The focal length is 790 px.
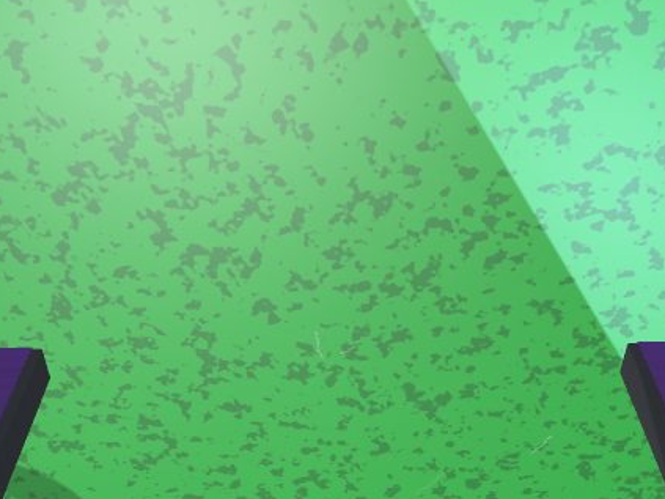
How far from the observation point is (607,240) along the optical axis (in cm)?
15.1

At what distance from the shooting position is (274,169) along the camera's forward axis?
0.14 m

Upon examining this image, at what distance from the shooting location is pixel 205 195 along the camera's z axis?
148 millimetres

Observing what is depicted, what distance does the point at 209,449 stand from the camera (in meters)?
0.19

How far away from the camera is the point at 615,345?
167mm

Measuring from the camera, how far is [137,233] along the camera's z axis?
15.3 cm

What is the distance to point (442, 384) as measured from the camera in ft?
0.58

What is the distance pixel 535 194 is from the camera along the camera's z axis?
14.5cm

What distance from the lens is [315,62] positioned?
0.430 feet

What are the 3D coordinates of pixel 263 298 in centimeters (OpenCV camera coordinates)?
(-1.4, 1.0, 16.2)
